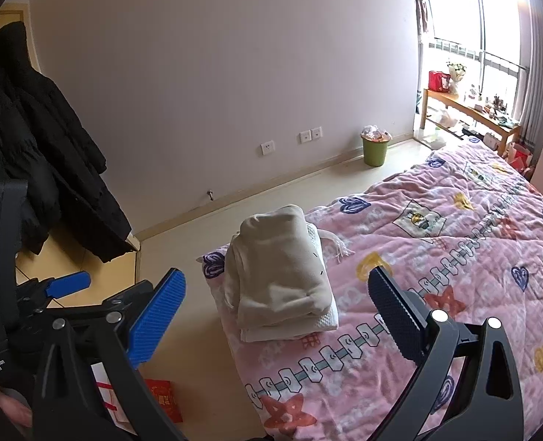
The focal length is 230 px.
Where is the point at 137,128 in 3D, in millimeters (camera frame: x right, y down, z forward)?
(-862, -573, 1190)

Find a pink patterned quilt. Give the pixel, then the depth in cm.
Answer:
(461, 257), 54.9 cm

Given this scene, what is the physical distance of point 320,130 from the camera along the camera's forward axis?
1804 mm

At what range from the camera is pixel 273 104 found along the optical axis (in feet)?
4.918

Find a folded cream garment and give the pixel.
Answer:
[280, 272]

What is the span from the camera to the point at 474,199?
2.173 feet

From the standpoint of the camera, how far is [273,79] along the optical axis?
1363 mm

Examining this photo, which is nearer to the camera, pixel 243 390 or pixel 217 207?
pixel 243 390

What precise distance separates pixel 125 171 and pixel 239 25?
122.1 centimetres

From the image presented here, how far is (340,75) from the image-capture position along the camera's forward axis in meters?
1.516

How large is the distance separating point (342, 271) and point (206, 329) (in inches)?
33.77

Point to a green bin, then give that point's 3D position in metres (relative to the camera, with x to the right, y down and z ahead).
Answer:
(375, 148), at (0.930, -0.634, 1.827)

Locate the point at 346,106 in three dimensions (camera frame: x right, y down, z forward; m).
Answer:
(0.650, -0.983, 1.740)

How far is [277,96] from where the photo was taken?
4.824 ft

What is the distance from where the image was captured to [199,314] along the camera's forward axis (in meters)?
1.193

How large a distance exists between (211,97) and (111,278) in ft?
4.304

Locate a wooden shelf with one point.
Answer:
[469, 110]

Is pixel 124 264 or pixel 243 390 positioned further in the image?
pixel 124 264

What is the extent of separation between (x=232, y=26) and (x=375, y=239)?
140.1cm

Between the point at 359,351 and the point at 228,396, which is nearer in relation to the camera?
the point at 359,351

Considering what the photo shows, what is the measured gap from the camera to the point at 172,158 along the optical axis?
1443mm
